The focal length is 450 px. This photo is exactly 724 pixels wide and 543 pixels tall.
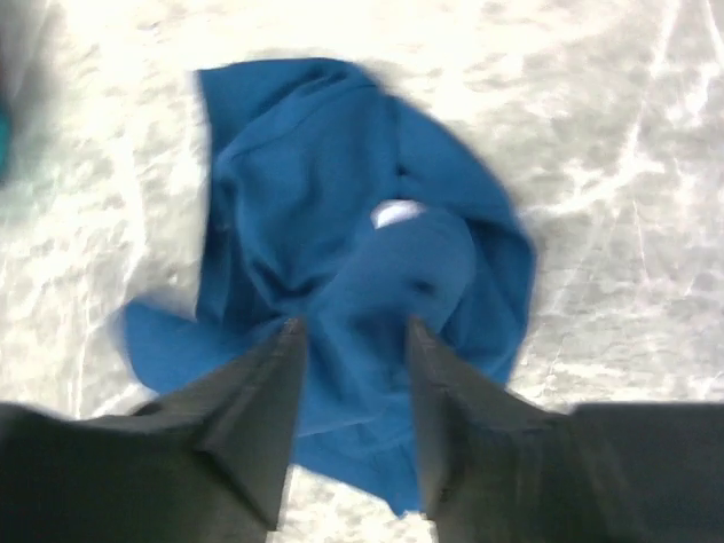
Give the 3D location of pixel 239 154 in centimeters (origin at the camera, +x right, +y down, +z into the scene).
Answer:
(-8.6, -8.3, 31.7)

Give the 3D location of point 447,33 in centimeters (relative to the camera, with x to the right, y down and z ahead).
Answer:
(5.5, -15.3, 28.6)

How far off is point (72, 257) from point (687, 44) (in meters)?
0.508

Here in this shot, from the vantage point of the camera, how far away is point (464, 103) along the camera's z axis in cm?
29.1

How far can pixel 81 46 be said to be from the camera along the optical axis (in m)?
0.381

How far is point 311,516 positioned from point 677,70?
42.8 cm

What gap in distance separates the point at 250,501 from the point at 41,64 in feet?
1.537

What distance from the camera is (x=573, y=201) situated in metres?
0.281

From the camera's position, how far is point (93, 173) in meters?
0.403

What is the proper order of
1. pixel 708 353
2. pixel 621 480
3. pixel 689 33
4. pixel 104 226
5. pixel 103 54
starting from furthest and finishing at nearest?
pixel 104 226, pixel 103 54, pixel 708 353, pixel 689 33, pixel 621 480

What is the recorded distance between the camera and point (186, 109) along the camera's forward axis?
1.178 ft

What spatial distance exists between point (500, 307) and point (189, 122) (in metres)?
0.278

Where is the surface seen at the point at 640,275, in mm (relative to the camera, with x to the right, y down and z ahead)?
(175, 3, 277)

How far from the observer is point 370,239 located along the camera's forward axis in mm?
278

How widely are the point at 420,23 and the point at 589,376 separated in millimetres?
259

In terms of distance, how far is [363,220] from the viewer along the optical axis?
1.000 ft

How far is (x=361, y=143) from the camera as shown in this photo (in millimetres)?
303

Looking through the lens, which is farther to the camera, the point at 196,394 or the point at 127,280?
the point at 127,280

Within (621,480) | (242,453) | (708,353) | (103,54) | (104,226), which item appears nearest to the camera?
(621,480)

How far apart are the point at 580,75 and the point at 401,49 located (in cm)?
11.4

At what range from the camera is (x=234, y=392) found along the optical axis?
0.279ft

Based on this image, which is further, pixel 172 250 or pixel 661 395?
pixel 172 250

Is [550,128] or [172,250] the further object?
[172,250]
